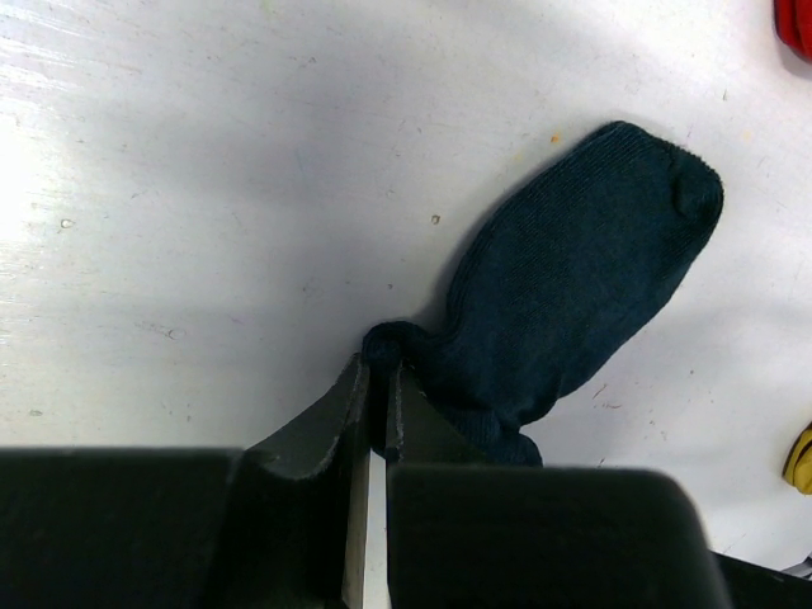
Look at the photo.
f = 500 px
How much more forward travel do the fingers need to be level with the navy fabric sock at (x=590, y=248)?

3.8 centimetres

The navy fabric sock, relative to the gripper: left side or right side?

Right

